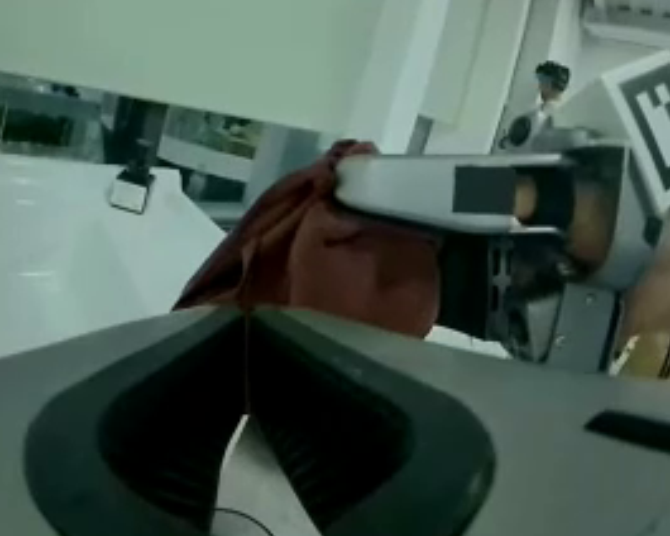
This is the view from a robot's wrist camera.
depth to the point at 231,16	80.3 cm
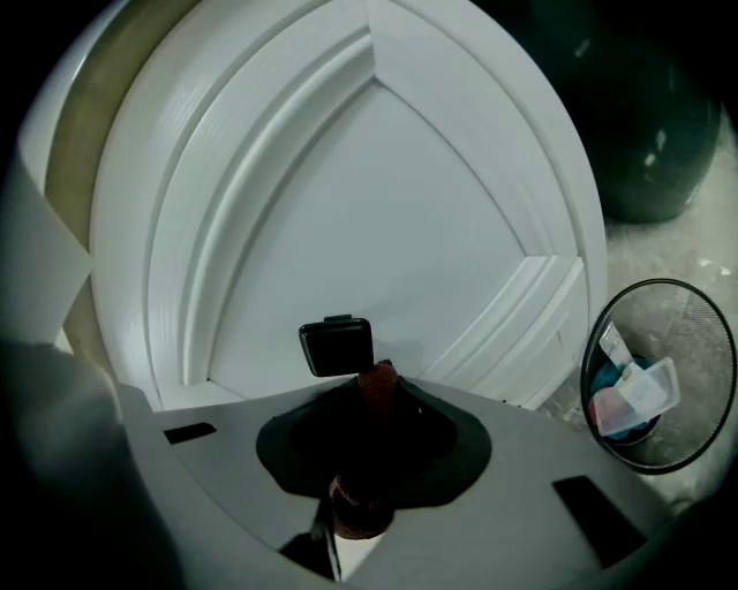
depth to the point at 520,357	9.6 cm
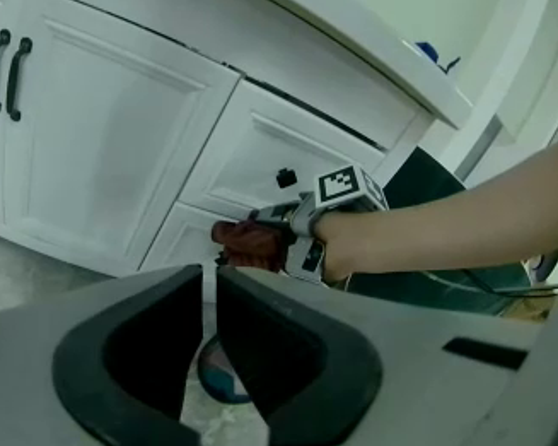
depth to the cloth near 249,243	41.7 cm
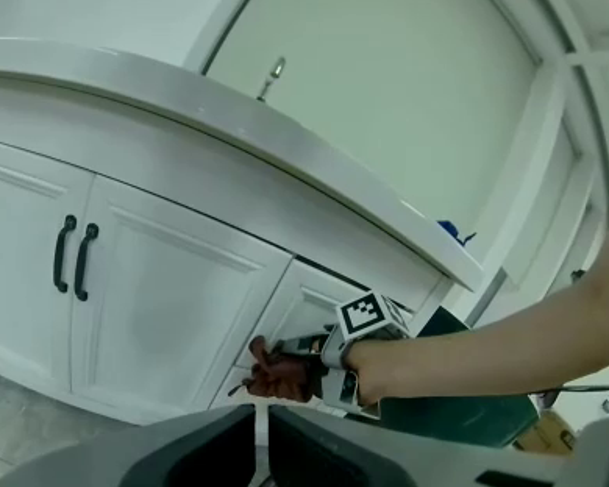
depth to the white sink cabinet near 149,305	28.3 cm
